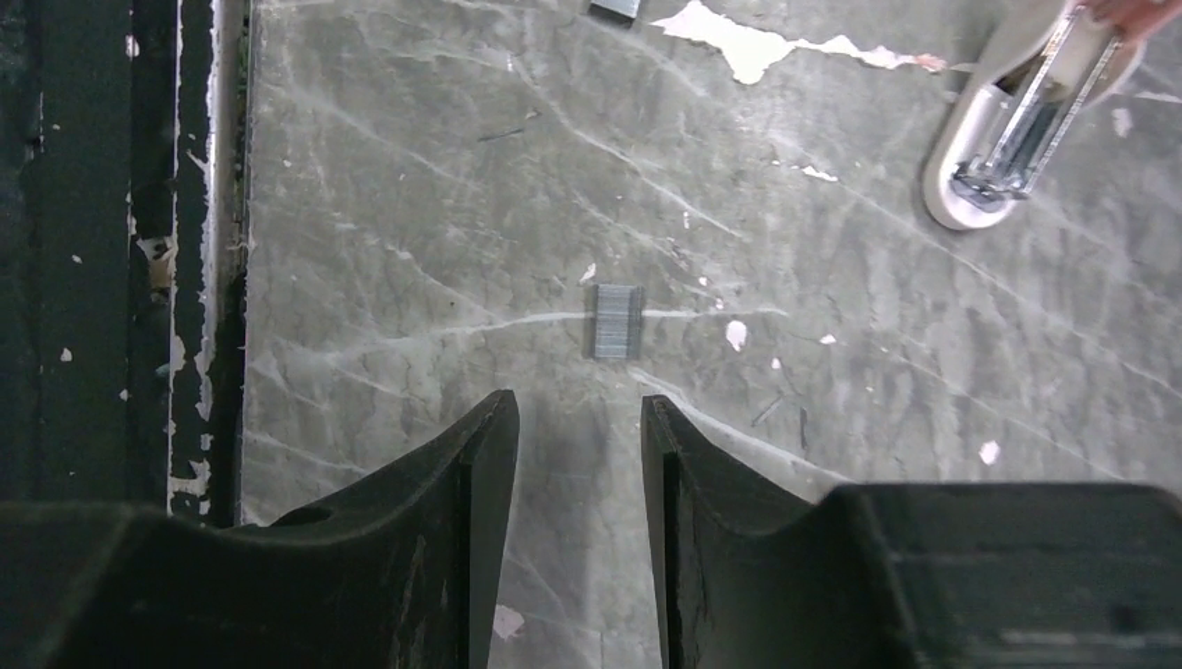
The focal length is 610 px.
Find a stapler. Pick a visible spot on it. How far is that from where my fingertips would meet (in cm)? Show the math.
Where the fingertips would meet: pixel (578, 407), depth ~ 14.9 cm
Stapler: pixel (1061, 56), depth ~ 16.3 cm
Ahead = object depth - fingertip depth = 16.3 - 14.9 = 1.4 cm
Right of the fingertips ~ 13.1 cm
Down from the fingertips ~ -9.4 cm
Straight-line distance = sqrt(ahead**2 + right**2 + down**2) = sqrt(1.4**2 + 13.1**2 + (-9.4)**2) = 16.2 cm
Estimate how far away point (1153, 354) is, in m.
0.198
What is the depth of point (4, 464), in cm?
14.9
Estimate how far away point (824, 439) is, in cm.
18.3
